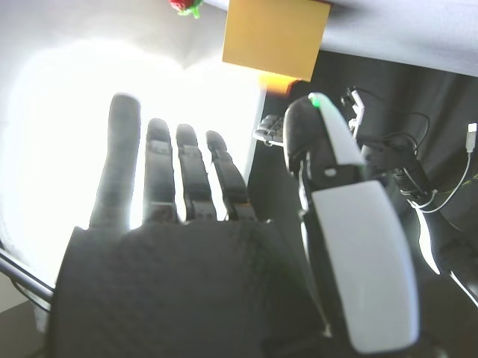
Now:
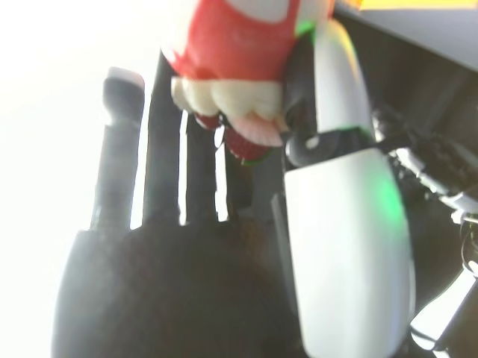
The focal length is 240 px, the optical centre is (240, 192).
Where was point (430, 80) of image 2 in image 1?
[426, 84]
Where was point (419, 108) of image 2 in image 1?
[422, 107]
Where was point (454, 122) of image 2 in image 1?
[454, 113]
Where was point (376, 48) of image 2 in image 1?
[377, 70]
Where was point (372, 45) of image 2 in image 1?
[374, 68]
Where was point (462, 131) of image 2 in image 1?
[463, 119]
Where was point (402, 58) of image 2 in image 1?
[399, 72]
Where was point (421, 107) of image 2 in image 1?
[424, 106]
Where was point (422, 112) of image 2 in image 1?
[425, 110]
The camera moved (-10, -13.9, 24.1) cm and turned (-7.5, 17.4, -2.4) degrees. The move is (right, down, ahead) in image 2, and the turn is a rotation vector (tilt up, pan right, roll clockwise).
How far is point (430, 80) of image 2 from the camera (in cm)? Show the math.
Match in image 1: (426, 84)
Lens distortion: too large to triangulate
Estimated depth ≈ 53.9 cm
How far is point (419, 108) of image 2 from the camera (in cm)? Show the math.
Match in image 1: (422, 107)
Lens distortion: too large to triangulate
Estimated depth ≈ 57.5 cm
